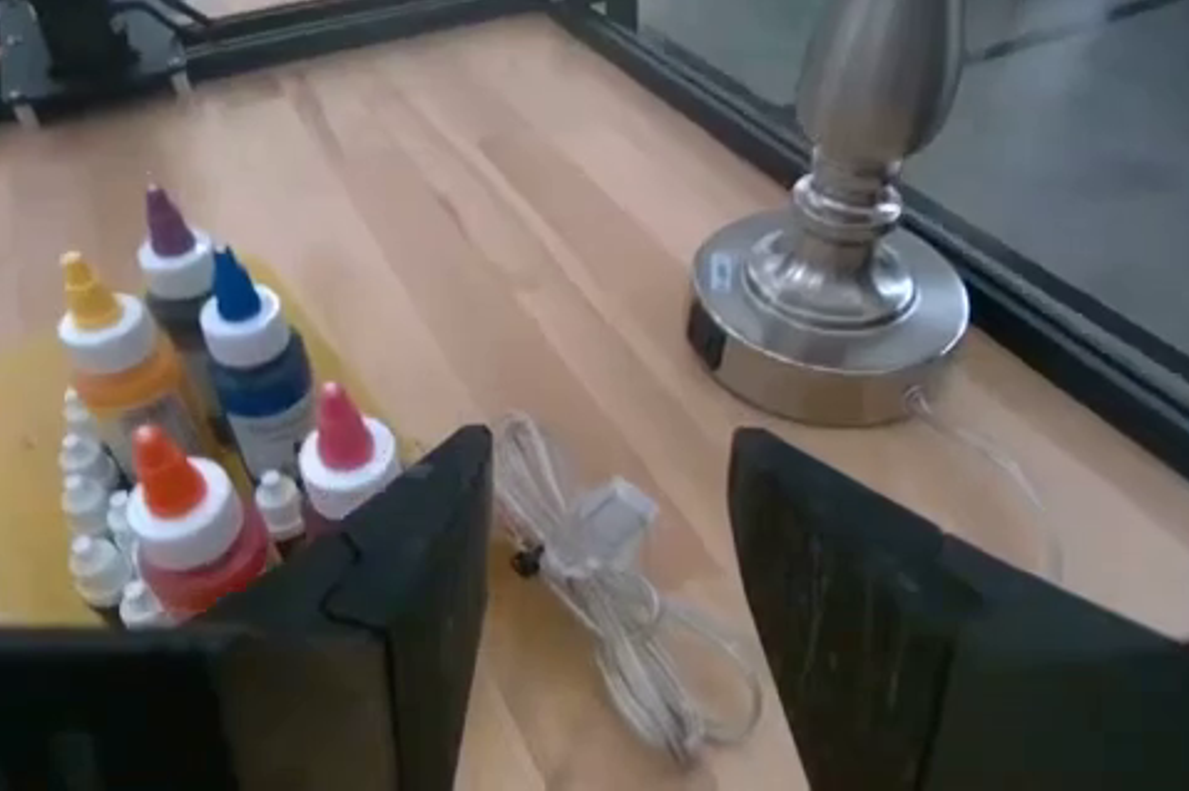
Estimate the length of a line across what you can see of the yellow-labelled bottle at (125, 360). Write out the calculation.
Real size ≈ 3.4 cm
Endpoints: (76, 387), (166, 339)
Size in the image = √((166 - 76)² + (387 - 339)²) = 102 px
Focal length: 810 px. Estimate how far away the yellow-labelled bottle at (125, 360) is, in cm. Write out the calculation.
Depth = focal length · real size / size in the image = 810 · 3.4 / 102 = 27.0 cm
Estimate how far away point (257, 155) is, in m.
0.565
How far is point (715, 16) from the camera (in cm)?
350.4
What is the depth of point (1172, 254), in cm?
229.8
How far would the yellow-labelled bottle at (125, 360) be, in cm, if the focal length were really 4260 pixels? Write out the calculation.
Depth = focal length · real size / size in the image = 4260 · 3.4 / 102 = 142.0 cm
